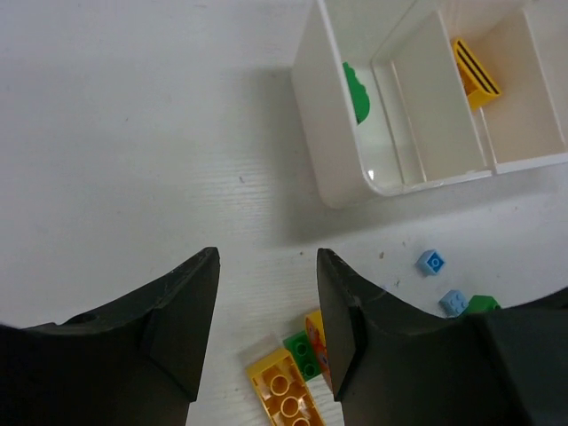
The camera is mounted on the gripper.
How far does the camera sit from pixel (525,54)? Measure in centimetres. about 28.6 centimeters
Tell me how far into the scene pixel (115,384) sits, measured from the camera. Measure in centimetres. about 6.0 centimeters
Given pixel (240,137) and pixel (486,264), return the one closer to the camera. pixel (240,137)
Depth check: which is nearer the camera, pixel (58,175) or pixel (526,126)? pixel (58,175)
what depth is pixel (289,209) at
Measure in centimetres. about 27.1 centimeters
Using depth, how far is pixel (58,175) from pixel (289,209)? Measure in centimetres. about 16.2 centimeters
Quick check: how far is pixel (240,137) from pixel (486,264)? Measure in centimetres. about 24.9 centimeters
